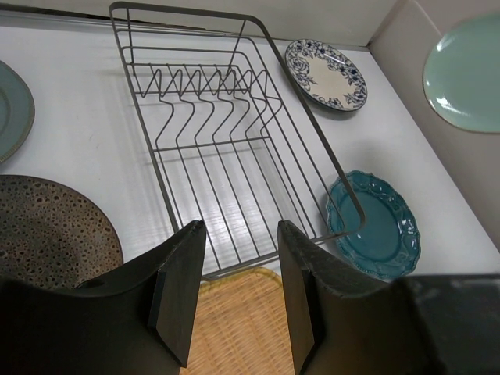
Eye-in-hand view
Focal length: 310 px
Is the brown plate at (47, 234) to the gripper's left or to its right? left
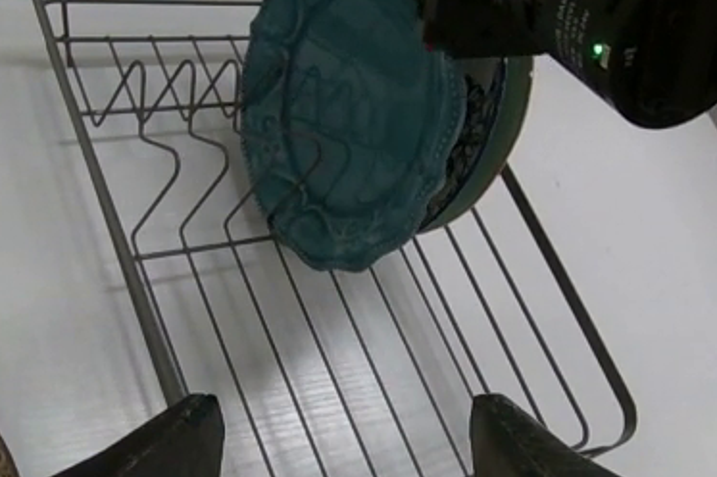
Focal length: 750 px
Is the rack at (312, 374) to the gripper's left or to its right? left
